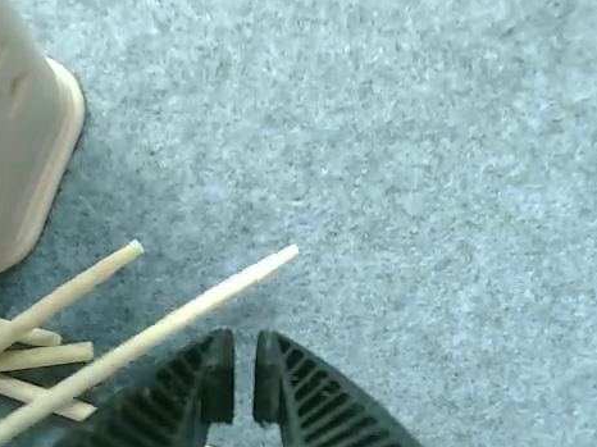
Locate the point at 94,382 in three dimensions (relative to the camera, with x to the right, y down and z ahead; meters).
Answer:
(-0.061, 0.048, 0.169)

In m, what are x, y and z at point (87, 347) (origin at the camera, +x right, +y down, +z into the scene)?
(-0.065, 0.039, 0.175)

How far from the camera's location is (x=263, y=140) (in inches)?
7.64

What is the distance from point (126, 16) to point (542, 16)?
14.6 cm

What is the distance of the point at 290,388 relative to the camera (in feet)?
0.36

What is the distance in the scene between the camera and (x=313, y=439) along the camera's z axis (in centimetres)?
9.7

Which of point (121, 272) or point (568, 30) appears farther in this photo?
point (568, 30)

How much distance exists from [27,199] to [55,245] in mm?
18

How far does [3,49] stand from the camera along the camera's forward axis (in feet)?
0.41

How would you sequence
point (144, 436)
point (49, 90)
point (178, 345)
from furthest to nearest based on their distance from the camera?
1. point (178, 345)
2. point (49, 90)
3. point (144, 436)

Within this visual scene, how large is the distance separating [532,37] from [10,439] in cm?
21.9

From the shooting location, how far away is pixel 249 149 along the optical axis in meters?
0.19

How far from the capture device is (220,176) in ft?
0.62

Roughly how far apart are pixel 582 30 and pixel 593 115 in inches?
1.25

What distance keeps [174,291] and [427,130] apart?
102 millimetres

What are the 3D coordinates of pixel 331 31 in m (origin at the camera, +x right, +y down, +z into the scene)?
(0.011, -0.066, 0.203)

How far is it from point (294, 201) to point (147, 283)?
0.179 feet

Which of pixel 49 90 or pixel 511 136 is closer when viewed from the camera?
pixel 49 90

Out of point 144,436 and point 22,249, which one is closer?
point 144,436

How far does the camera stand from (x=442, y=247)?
19.8cm

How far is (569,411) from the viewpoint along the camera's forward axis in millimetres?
196

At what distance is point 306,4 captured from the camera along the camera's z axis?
0.20 meters

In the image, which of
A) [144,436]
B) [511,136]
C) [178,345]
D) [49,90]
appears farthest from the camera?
[511,136]
